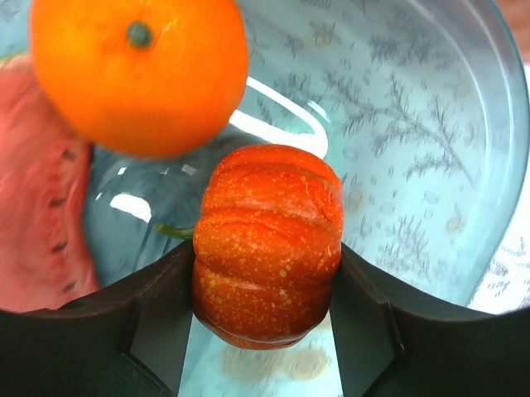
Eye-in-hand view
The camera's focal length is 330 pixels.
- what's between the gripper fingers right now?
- a small, ribbed orange-red pumpkin-like item
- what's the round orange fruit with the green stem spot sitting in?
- a clear, pale-blue-tinted bowl or tray
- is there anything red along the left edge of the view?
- Yes, there's a red piece with dark spots on the left.
- Before I do anything, I need to know how wide the thing at x=267, y=240 is.
- about 0.050 m
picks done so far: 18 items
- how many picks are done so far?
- 18 items have been picked so far.
